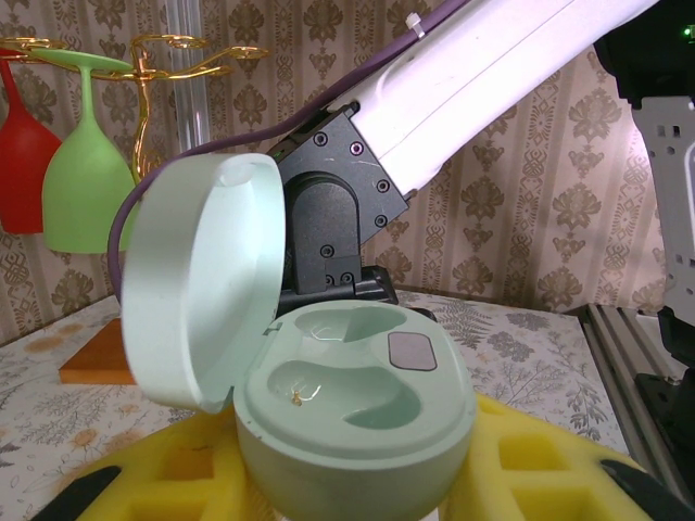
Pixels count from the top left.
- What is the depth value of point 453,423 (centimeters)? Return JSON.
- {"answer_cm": 7}
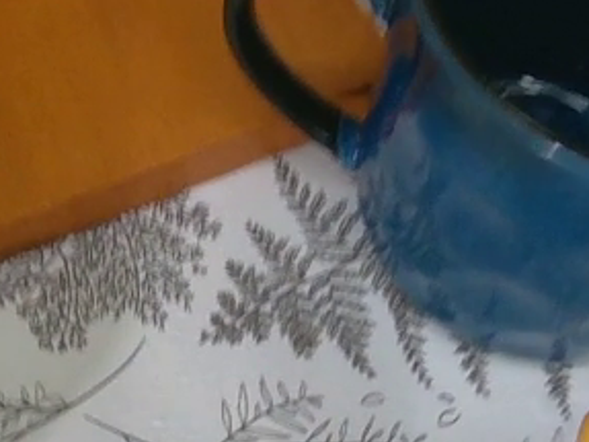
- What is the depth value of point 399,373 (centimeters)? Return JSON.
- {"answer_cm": 20}
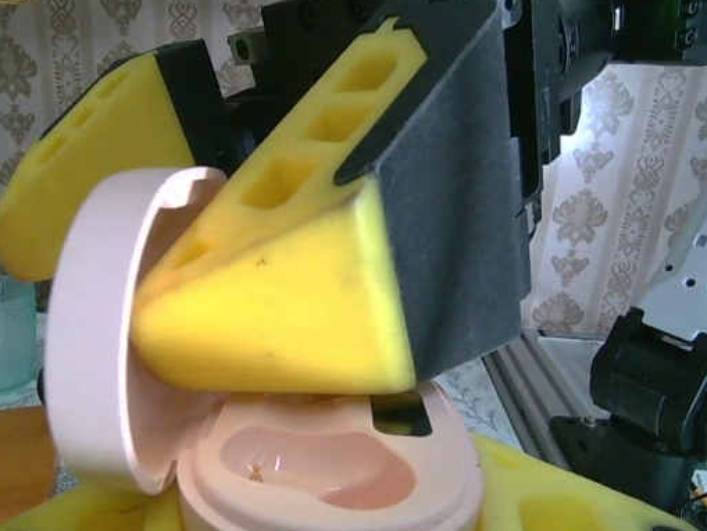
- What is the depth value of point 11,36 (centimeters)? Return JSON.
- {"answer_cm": 61}
